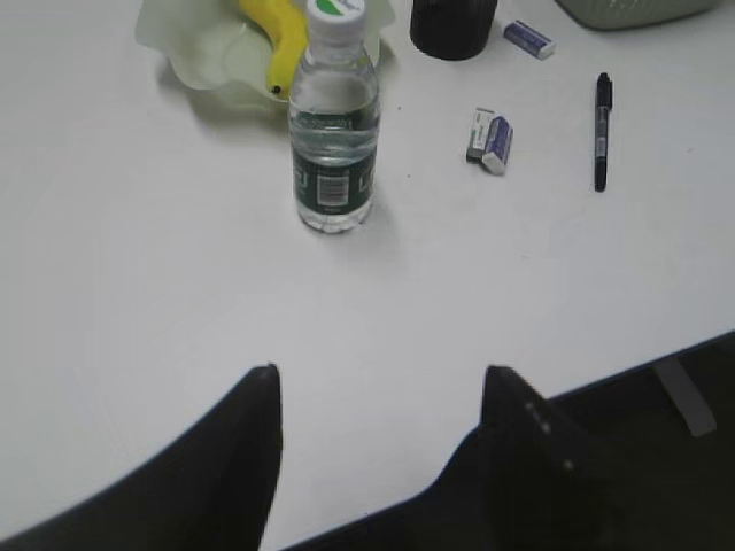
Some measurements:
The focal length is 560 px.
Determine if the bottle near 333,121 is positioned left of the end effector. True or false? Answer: true
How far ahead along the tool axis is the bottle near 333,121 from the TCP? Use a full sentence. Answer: Projected onto the approach axis, the distance from the fingertips to the bottle near 333,121 comes to 9.3 inches.
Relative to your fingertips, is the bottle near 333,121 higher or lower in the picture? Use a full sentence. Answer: In the picture, the bottle near 333,121 appears higher than the fingertips.
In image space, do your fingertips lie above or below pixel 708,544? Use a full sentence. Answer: The fingertips appear above pixel 708,544 in the photo.
